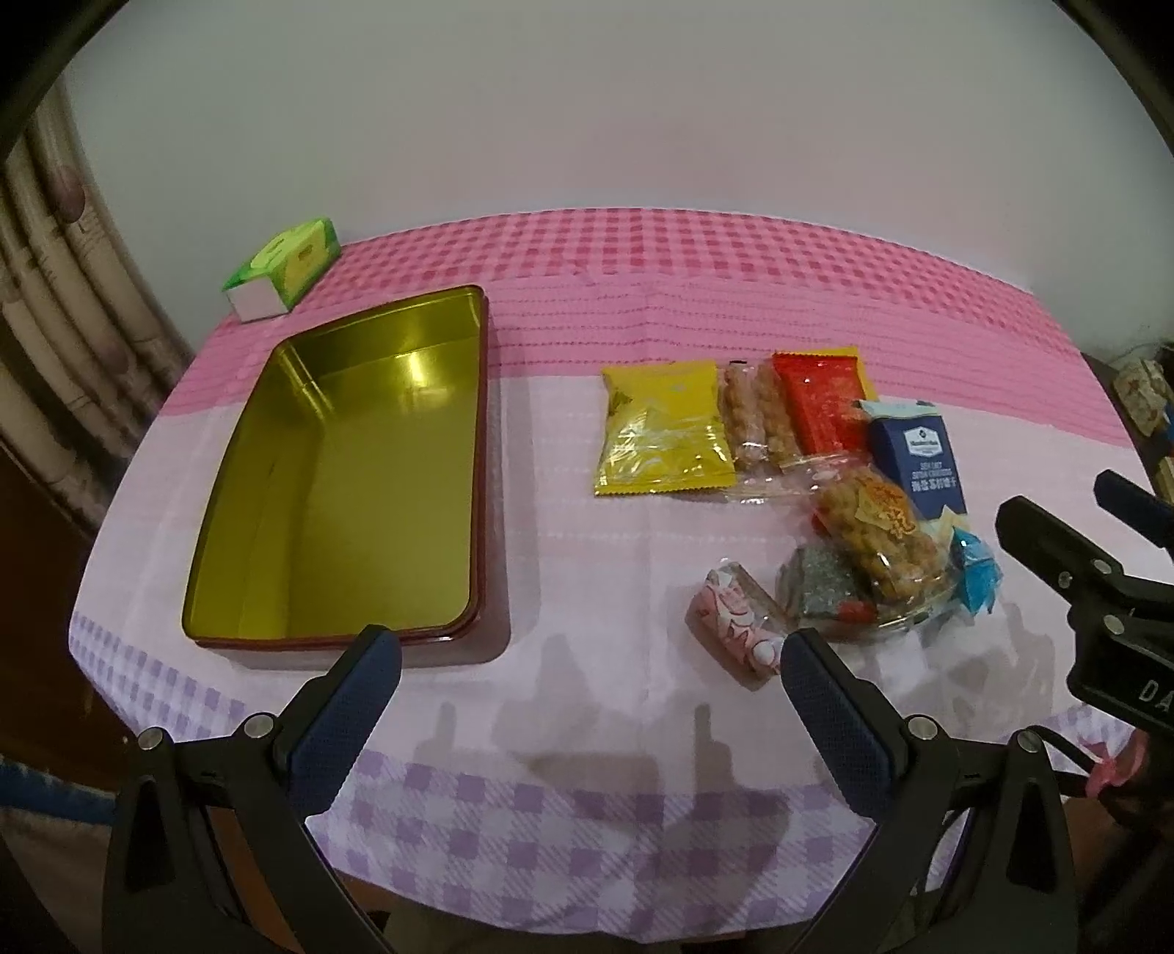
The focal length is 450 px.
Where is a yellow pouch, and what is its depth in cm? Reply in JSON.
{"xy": [666, 435], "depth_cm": 23.8}
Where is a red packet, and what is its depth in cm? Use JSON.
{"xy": [821, 385], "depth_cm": 23.5}
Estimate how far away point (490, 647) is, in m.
0.185
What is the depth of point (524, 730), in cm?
17.8
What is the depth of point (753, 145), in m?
0.358
